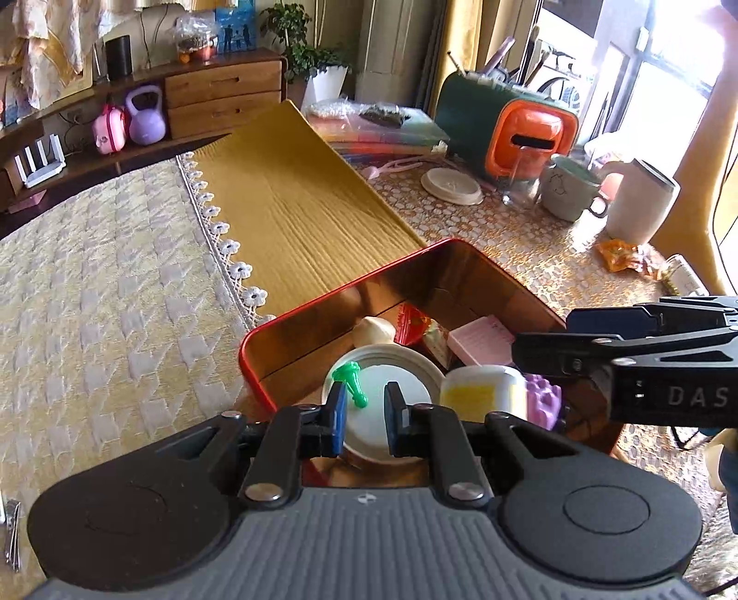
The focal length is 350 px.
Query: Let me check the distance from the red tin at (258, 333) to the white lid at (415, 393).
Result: 9.6 centimetres
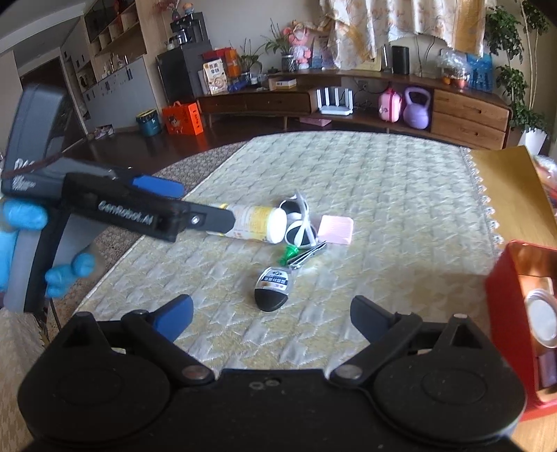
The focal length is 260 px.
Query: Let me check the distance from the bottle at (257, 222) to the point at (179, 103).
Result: 243.9 centimetres
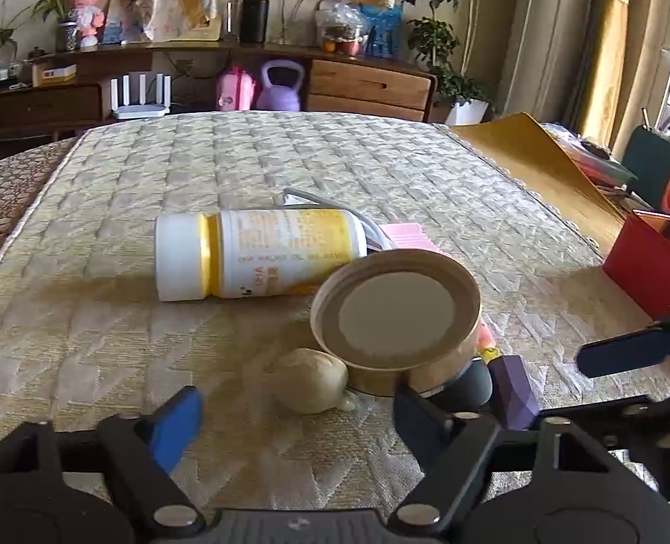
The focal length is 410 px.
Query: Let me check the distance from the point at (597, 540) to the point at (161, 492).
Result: 7.4 centimetres
